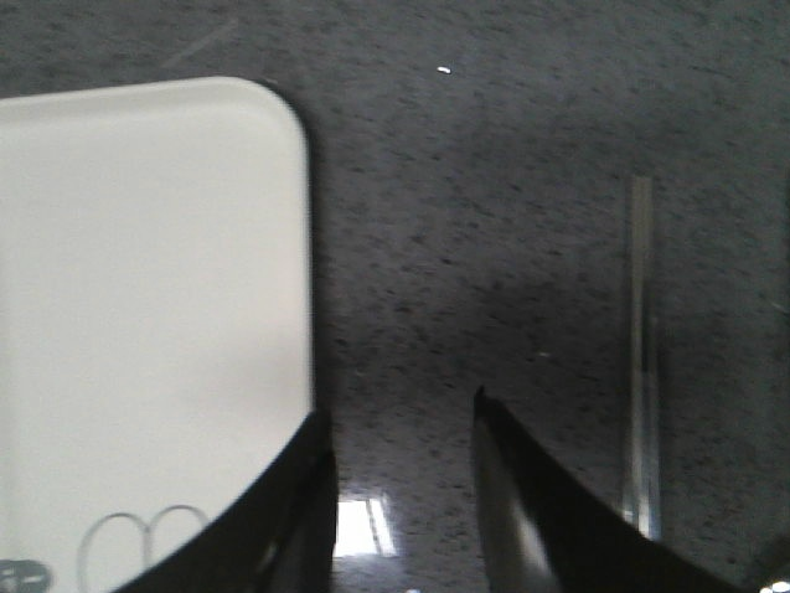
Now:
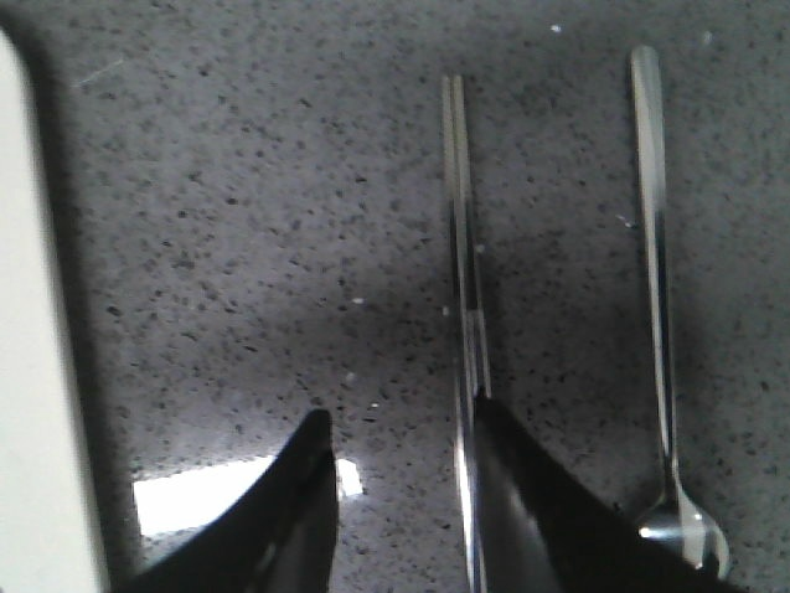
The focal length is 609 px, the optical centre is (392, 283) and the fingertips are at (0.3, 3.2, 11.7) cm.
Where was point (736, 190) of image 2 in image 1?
out of view
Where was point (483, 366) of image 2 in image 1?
[649, 422]
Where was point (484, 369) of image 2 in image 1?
[650, 425]
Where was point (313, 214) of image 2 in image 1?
[512, 277]
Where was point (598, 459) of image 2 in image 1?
[744, 515]
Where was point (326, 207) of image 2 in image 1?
[523, 273]
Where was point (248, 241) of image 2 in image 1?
[457, 295]
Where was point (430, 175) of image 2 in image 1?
[615, 255]
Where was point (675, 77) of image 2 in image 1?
out of view
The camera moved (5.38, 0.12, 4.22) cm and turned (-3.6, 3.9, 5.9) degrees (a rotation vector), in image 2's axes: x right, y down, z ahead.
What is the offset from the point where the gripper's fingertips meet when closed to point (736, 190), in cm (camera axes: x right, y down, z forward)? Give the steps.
In image 1: out of view, so can't triangulate
Estimated depth ≈ 19.5 cm
Right of the camera = (x − centre x) × depth / focal length = (736 − 392) × 19.5 / 609 = 11.0 cm
Down from the camera = (y − centre y) × depth / focal length = (190 − 283) × 19.5 / 609 = -3.0 cm
From the fingertips = (right, down, depth) − fingertips = (11.0, -3.0, 19.5) − (0.3, 3.2, 11.7) = (10.7, -6.2, 7.8) cm
Between the fingers? no
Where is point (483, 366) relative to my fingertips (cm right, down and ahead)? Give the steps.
In image 1: (649, 422)
Lens distortion: small
Without the rotation = (649, 422) rotated by (3.6, -3.9, -5.9) degrees = (609, 355)
Shift in x = 609 − 483 = 126 px
Pixels from centre = 609 − 392 = 217 px
Depth = (focal length × move right − pixels from centre × move ahead) / shift = (609 × 5.38 − 217 × 4.22) / 126 = (3276.42 − 915.74) / 126 = 2360.68 / 126 = 18.7 cm
Right of the camera = (x − centre x) × depth / focal length = (483 − 392) × 18.7 / 609 = 2.8 cm
Down from the camera = (y − centre y) × depth / focal length = (366 − 283) × 18.7 / 609 = 2.5 cm
From the fingertips = (right, down, depth) − fingertips = (2.8, 2.5, 18.7) − (0.3, 3.2, 11.7) = (2.5, -0.7, 7.0) cm
Between the fingers? no
